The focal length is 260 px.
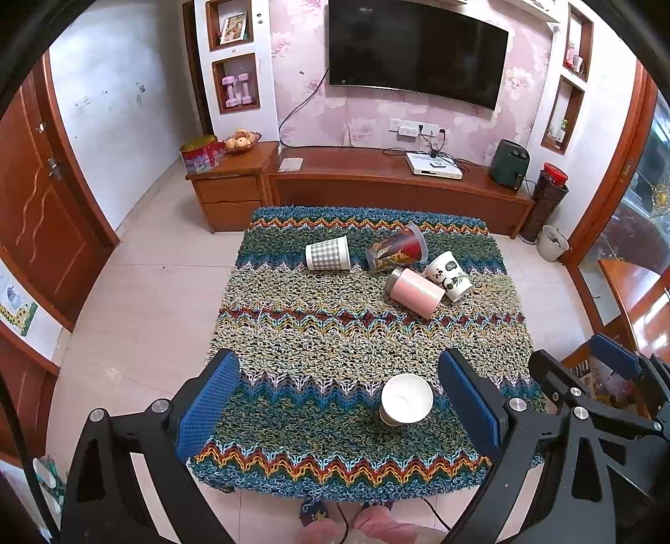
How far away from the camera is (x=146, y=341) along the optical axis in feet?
3.55

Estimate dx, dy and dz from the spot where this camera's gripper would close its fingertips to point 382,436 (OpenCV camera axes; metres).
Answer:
(0.073, 0.210, 0.215)

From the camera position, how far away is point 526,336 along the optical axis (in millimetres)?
436

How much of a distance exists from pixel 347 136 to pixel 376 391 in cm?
159.8

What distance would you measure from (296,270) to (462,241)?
42.2 centimetres

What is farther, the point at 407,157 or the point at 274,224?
the point at 407,157

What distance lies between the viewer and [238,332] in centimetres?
45.8

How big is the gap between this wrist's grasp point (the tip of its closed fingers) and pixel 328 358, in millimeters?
315

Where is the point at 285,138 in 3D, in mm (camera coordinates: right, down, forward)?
(-344, -964, 1543)

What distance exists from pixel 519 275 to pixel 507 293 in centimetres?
119.5

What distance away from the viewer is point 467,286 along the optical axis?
453 millimetres

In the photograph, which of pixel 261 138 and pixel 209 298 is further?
pixel 261 138

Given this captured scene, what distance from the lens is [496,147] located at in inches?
55.94

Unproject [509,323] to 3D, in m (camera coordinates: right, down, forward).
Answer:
(0.372, 0.094, 0.457)

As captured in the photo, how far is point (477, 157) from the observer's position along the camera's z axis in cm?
151.5

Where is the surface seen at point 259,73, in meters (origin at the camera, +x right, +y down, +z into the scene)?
(-0.444, -1.200, 1.087)

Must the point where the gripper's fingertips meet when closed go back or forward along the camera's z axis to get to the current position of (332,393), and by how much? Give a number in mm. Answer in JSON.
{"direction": "forward", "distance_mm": 262}

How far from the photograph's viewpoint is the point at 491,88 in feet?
3.41

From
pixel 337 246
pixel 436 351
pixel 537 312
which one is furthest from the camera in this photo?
pixel 537 312

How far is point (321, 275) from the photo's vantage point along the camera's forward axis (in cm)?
53.6

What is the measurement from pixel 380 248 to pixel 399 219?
7.44 inches

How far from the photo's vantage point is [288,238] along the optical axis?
604 mm

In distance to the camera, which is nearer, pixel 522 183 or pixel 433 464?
pixel 433 464

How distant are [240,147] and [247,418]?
1.40 m

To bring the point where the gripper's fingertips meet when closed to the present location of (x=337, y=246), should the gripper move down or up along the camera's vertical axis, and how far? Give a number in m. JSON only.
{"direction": "up", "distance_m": 0.099}

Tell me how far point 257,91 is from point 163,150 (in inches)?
59.25

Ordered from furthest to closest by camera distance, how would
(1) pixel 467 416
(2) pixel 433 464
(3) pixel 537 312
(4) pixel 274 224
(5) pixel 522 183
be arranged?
(5) pixel 522 183, (3) pixel 537 312, (4) pixel 274 224, (2) pixel 433 464, (1) pixel 467 416
